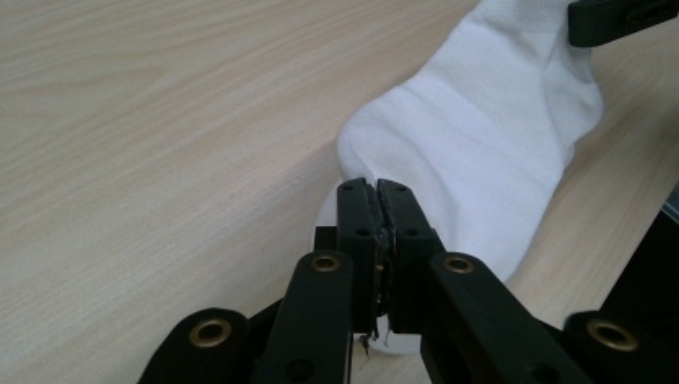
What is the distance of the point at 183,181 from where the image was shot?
0.163 metres

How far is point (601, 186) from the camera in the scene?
8.13 inches

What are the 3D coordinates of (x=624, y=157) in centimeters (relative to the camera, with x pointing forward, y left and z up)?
(22.2, -18.2, 2.2)

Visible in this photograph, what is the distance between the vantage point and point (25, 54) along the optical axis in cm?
18.3

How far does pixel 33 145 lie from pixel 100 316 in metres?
0.088

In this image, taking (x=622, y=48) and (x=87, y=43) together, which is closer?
(x=87, y=43)

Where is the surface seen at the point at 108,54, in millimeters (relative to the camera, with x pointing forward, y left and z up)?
(192, 126, 75)

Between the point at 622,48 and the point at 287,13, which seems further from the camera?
the point at 622,48

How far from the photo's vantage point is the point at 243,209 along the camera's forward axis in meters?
0.161

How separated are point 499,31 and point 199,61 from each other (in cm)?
16.0

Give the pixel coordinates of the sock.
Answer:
(477, 135)

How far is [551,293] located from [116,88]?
239 mm

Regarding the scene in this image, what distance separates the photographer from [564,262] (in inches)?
6.93

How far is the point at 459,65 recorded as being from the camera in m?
0.163

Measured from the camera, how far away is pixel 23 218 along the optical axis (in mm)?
143

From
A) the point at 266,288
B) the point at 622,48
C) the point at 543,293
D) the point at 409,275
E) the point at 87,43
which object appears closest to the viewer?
the point at 409,275

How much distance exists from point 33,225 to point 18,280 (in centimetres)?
2.3

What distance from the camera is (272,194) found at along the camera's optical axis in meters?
0.168
